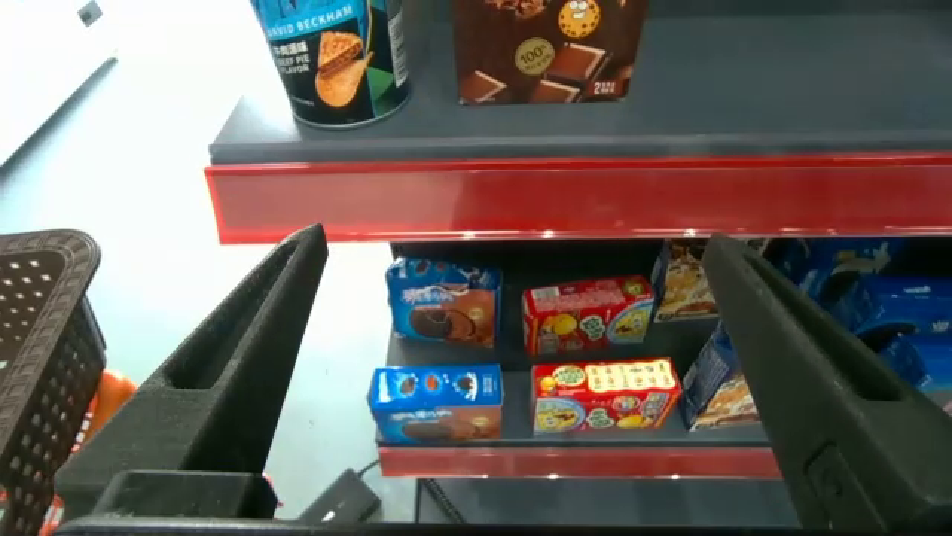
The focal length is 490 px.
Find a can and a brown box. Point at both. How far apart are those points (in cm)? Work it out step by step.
Can: pixel (335, 60), depth ≈ 23.3 cm
Brown box: pixel (543, 54), depth ≈ 23.8 cm
Difference in the image plane ≈ 10.1 cm
Depth difference = 23.8 - 23.3 = 0.5 cm
Straight-line distance = sqrt(difference in the image plane^2 + depth difference^2) = sqrt(10.1^2 + 0.5^2) = 10.1 cm
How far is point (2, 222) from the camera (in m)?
1.54
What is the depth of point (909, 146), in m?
0.23
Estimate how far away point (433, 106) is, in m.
0.27
